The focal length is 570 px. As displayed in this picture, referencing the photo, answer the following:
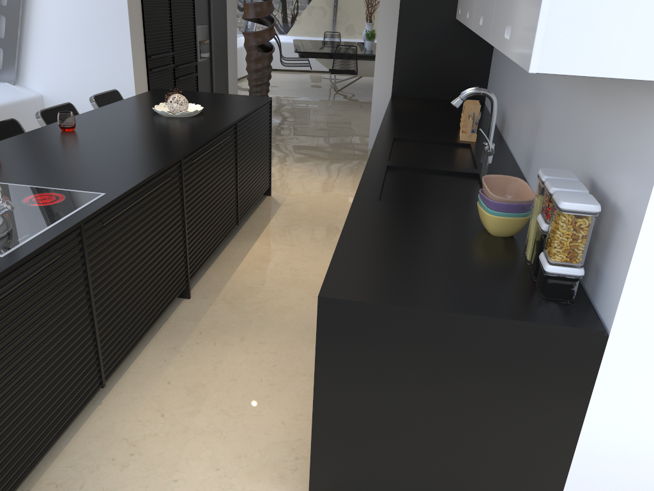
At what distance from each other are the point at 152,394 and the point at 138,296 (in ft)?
1.49

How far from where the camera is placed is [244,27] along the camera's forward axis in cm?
1258

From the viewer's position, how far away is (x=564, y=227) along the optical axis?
1.60 m

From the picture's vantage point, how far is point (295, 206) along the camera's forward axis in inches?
189

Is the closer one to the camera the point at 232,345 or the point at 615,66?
the point at 615,66

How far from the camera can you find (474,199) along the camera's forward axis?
8.48 ft

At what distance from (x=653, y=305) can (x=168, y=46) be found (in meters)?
5.48

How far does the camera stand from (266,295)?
3390 millimetres

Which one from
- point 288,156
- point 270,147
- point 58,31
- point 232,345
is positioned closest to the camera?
point 232,345

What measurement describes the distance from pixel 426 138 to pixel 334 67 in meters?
6.78

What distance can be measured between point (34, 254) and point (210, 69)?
563 centimetres

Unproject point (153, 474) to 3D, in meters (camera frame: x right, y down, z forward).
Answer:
(-0.65, 0.85, 2.11)

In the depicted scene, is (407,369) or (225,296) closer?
(407,369)

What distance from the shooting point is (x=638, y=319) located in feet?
5.07

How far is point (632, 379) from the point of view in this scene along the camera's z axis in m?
1.63

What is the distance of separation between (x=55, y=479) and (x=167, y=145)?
1.76 metres

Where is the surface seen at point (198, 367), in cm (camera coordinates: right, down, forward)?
(-62, 59, 271)

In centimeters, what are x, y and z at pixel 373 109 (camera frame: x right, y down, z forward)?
(54, -156, 651)

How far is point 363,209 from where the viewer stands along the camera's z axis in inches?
92.4

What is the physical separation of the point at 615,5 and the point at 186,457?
203 centimetres

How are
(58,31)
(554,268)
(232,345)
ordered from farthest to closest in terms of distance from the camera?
(58,31), (232,345), (554,268)

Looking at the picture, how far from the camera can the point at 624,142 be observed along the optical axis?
1.60 m
